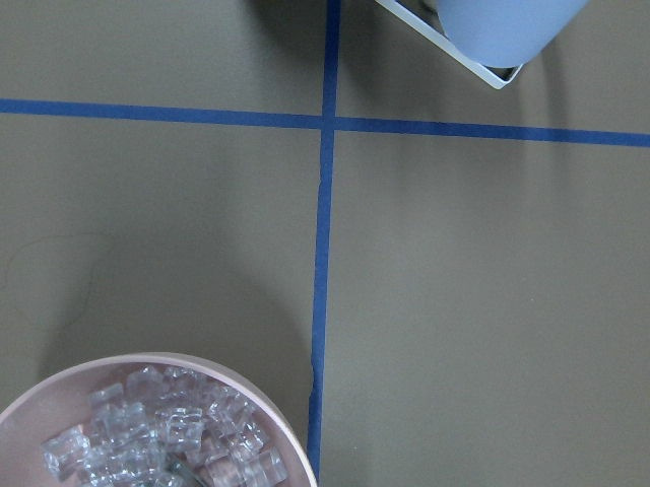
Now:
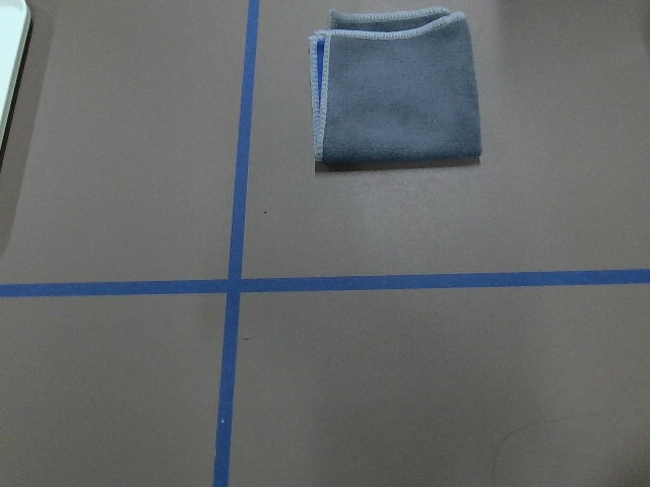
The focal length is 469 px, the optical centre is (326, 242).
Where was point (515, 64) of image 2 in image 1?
out of view
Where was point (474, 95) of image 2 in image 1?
out of view
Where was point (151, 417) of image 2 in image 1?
out of view
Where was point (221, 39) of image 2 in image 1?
out of view
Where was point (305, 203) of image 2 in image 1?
out of view
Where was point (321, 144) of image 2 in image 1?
out of view
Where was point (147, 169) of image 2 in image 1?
out of view
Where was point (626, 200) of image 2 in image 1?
[171, 37]
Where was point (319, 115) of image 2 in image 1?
out of view
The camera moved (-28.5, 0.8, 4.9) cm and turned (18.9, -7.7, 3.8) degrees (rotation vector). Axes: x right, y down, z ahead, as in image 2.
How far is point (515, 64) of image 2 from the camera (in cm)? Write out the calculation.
Match in image 1: out of view, so can't triangulate
Depth ~ 37.7 cm
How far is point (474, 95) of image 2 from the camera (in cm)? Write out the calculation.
Match in image 1: out of view, so can't triangulate
Depth ~ 35.5 cm
